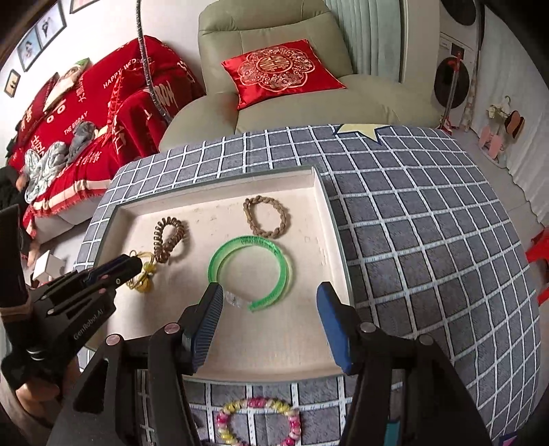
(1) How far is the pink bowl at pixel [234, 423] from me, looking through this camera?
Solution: I don't see a pink bowl.
(2) For this photo, is the point at [147, 178] or the point at [108, 307] closer to the camera?
Solution: The point at [108, 307], by the look of it.
(3) Along the optical axis, what's the offset from the point at [130, 280] to the point at [127, 248]?
Solution: About 1.4 inches.
